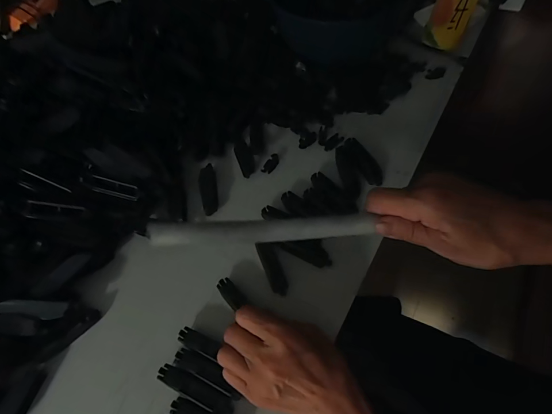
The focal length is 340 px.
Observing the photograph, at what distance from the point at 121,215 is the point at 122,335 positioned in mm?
133

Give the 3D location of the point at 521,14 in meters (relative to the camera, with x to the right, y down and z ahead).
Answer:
(0.460, -0.359, 0.661)

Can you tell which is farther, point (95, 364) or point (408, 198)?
point (95, 364)

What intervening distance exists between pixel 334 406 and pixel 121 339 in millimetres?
216

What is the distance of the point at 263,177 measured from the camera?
1.454 ft

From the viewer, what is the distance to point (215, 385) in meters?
0.29

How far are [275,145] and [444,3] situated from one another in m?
0.33

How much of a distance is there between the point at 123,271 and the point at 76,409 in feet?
0.45

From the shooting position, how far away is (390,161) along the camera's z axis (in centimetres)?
45.1

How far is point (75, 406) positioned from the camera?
0.30m

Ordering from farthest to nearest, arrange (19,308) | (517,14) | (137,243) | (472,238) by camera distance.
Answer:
(517,14) → (137,243) → (19,308) → (472,238)

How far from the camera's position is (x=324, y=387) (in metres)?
0.26

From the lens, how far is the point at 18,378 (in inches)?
12.13

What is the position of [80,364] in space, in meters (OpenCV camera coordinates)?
(-0.195, 0.156, 0.325)

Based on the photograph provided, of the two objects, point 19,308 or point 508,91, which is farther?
point 508,91

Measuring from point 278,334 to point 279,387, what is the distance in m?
0.04

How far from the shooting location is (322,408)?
0.863 feet

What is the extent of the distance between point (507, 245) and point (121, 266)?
36.7 centimetres

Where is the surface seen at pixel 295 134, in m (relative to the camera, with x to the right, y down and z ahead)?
(0.027, -0.102, 0.483)

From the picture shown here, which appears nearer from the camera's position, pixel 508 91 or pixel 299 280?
pixel 299 280

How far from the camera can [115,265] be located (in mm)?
381

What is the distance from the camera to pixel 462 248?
24.0 cm

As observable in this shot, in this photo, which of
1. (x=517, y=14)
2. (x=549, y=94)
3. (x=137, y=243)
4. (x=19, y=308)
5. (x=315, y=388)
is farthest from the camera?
(x=549, y=94)
